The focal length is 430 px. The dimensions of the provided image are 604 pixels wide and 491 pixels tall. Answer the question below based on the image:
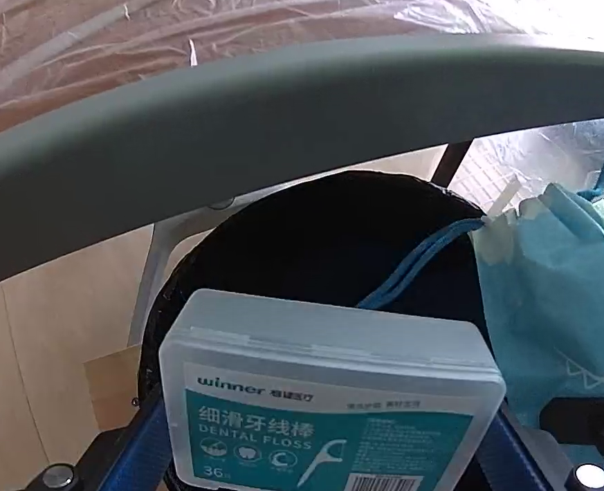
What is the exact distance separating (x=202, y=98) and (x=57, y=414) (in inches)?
36.48

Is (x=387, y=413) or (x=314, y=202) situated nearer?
(x=387, y=413)

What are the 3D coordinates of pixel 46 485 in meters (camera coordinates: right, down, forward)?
(-0.050, 0.044, 0.061)

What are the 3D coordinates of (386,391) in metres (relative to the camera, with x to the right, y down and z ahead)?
(0.017, 0.029, 0.081)

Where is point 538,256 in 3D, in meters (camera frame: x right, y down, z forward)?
(0.078, 0.002, 0.126)

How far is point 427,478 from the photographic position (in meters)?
0.091

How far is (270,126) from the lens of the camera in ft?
0.303

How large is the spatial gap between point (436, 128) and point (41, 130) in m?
0.102

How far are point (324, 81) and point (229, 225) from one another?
0.449 ft

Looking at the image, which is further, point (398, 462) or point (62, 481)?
point (398, 462)

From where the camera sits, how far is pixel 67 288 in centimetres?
89.7

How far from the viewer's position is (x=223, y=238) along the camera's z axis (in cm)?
21.4

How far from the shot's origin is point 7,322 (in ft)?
2.742

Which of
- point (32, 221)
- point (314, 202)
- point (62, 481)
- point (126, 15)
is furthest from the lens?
point (314, 202)

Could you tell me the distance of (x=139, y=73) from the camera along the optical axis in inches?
4.14

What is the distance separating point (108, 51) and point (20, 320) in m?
0.985

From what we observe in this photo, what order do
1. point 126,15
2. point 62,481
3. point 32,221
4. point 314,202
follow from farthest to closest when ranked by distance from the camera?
point 314,202 > point 126,15 > point 32,221 > point 62,481

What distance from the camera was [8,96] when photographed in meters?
0.099

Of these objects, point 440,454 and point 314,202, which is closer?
point 440,454

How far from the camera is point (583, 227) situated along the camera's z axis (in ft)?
0.399

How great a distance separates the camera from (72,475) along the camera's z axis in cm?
6.4

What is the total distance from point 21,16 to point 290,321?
0.162 meters

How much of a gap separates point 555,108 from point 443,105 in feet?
0.192
